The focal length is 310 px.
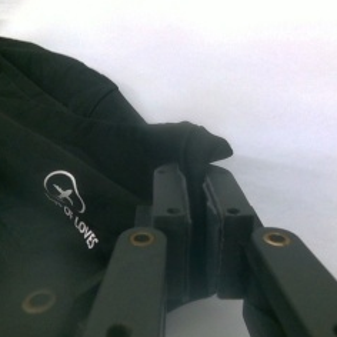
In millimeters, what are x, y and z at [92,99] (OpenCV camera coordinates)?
(-51, -47, 208)

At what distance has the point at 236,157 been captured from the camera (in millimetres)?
182

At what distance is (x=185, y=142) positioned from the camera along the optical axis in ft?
0.455

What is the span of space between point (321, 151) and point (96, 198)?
124mm

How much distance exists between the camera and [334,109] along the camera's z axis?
0.190 m

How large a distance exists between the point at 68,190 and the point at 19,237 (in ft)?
0.127

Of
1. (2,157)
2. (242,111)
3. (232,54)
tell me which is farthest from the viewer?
(232,54)

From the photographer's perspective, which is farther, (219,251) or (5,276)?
(5,276)

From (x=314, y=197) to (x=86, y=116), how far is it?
14.1cm

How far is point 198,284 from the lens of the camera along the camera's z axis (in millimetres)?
94

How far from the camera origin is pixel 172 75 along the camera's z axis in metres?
0.247

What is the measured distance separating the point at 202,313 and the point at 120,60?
0.222 meters

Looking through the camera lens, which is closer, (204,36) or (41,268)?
(41,268)

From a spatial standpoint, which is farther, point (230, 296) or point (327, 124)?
point (327, 124)

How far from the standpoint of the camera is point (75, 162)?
156mm

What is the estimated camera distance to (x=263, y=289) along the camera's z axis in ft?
0.215

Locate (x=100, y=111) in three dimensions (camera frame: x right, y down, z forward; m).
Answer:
(-0.044, -0.036, 0.198)

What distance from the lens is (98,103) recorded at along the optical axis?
20.4 cm

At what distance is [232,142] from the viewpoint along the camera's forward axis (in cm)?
19.1

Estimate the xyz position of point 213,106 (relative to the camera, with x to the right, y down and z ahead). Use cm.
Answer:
(3.1, -4.3, 21.4)

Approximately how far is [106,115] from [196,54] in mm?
107

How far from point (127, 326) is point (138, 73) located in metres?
0.236

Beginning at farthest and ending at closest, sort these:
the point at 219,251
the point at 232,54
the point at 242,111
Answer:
the point at 232,54, the point at 242,111, the point at 219,251
